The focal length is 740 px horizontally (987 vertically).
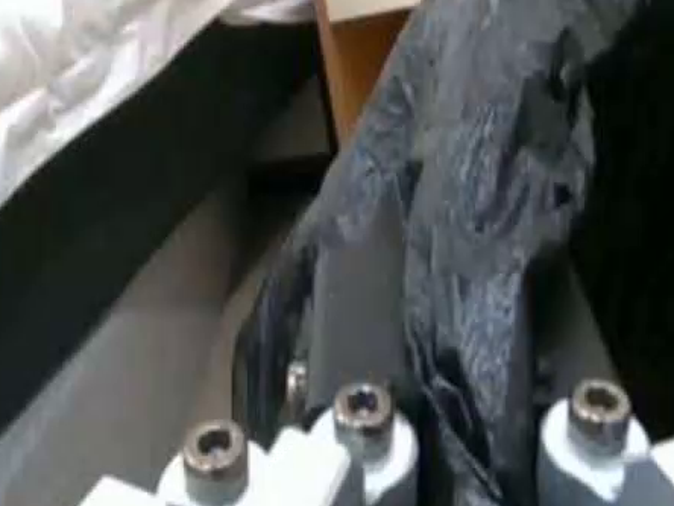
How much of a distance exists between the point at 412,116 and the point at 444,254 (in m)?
0.04

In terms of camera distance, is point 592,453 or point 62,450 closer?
point 592,453

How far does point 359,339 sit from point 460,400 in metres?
0.02

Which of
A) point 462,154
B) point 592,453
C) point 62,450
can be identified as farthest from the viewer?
point 62,450

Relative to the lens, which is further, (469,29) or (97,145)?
(97,145)

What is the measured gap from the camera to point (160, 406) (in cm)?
68.0

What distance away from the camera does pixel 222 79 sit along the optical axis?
75.7 centimetres

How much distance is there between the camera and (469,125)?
11.4 cm

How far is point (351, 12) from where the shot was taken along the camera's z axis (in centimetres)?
80.4

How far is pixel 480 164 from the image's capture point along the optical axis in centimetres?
11.0

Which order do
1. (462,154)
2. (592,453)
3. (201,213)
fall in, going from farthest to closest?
(201,213), (462,154), (592,453)

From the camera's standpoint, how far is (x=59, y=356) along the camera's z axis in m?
0.55

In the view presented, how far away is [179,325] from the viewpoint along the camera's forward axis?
2.405 feet

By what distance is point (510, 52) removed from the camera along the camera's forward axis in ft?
0.38

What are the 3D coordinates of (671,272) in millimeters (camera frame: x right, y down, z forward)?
(87, 4, 188)

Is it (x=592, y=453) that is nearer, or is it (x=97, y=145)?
(x=592, y=453)

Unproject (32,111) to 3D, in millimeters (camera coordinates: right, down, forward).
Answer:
(-192, -67, 474)

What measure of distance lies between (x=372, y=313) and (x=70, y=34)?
1.471 feet

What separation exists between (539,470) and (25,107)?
0.44 meters

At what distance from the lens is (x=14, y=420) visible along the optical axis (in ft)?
1.66

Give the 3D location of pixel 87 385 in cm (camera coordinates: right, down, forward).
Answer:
(-18.7, 7.4, 56.6)

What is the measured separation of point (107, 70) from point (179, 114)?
146 millimetres

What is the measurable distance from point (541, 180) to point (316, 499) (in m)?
0.05
